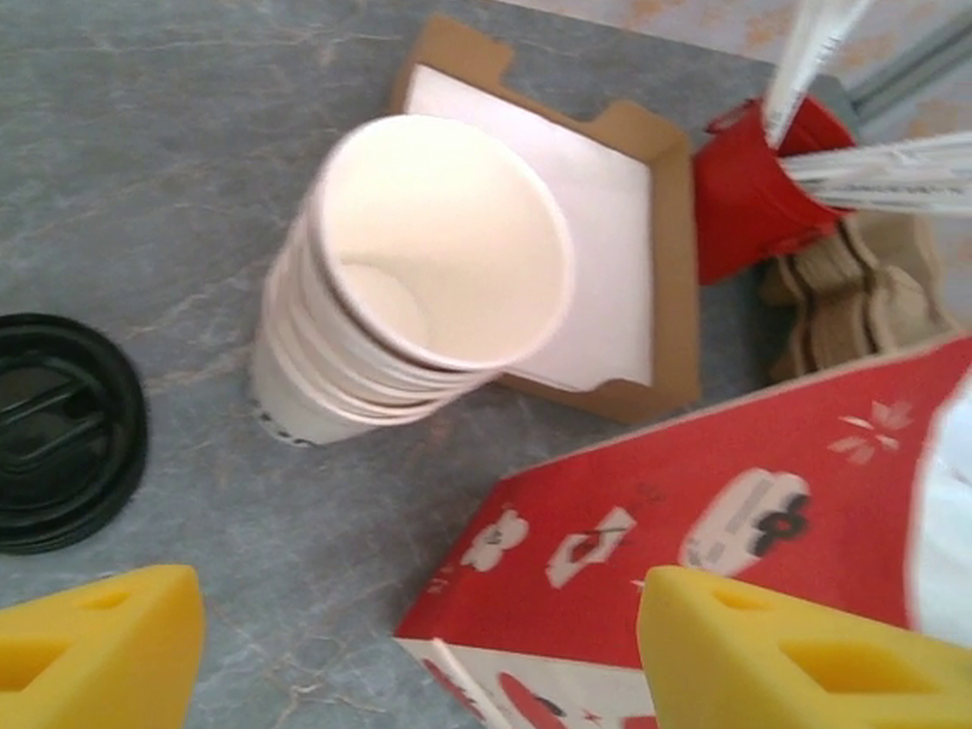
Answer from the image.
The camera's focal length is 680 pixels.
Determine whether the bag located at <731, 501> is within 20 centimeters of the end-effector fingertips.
yes
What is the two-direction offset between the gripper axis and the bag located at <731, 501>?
right: 9.3 centimeters, then down: 5.7 centimeters
